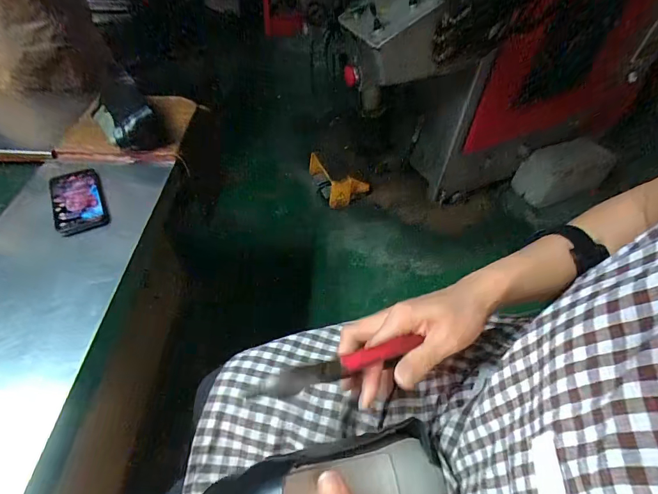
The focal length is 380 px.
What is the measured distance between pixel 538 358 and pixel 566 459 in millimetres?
70

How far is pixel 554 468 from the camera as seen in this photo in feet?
0.746

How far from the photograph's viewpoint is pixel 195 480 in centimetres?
33.9

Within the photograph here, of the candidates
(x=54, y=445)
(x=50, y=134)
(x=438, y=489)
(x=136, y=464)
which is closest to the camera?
(x=438, y=489)

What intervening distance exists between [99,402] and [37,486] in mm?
162

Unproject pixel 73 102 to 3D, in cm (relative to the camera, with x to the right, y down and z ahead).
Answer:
(-68.2, -38.5, 101.9)

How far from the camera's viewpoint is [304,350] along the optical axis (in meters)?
0.413

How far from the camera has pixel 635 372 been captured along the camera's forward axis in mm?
199

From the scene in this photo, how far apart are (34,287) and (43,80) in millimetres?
692

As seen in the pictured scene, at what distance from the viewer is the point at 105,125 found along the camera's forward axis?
70.9 cm

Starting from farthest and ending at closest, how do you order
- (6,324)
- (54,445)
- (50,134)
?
1. (50,134)
2. (54,445)
3. (6,324)

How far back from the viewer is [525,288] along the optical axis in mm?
350

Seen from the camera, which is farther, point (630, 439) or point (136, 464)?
point (136, 464)

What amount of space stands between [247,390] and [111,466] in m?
0.667

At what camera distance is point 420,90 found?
1.507 ft

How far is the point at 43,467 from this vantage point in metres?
0.713

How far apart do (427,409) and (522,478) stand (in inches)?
5.22

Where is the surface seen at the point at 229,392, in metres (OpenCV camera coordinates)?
(-0.098, 0.143, 0.375)

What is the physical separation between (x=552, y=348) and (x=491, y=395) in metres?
0.079

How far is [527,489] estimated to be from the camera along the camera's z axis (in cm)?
25.3

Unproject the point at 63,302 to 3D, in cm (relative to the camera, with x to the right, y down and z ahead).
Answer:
(-37.3, 7.9, 53.6)

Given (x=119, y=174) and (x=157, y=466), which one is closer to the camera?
(x=119, y=174)

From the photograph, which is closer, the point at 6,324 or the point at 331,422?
the point at 331,422
